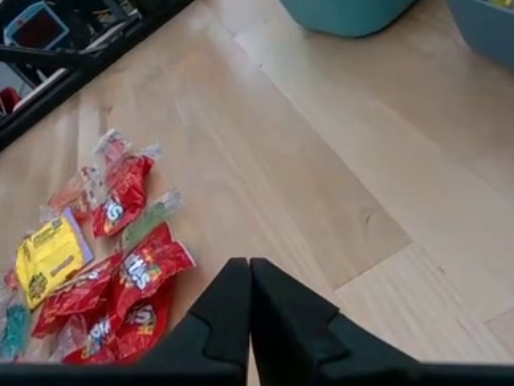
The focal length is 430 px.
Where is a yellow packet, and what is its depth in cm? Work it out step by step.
Position in the image: (54, 254)
Opposite edges: (20, 281), (80, 232)
Size in the image = sqrt((80 - 20)^2 + (281 - 232)^2) = 77 px
Real size ≈ 7.3 cm
Depth = focal length * real size / size in the image = 430 * 7.3 / 77 = 40.8 cm
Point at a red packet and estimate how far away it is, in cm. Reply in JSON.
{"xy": [141, 332], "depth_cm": 27.0}
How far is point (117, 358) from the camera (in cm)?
26.6
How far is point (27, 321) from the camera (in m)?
0.358
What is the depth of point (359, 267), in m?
0.229
